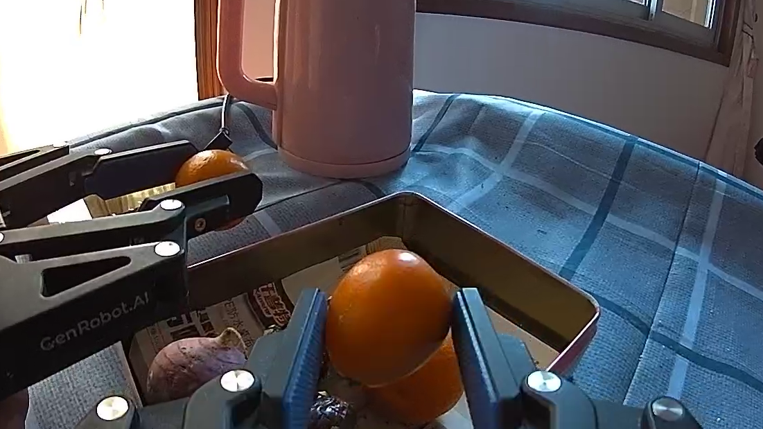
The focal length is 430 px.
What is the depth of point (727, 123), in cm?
169.8
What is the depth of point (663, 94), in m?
1.562
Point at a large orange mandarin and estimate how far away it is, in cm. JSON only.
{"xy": [390, 305], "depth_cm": 10.9}
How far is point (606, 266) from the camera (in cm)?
28.6
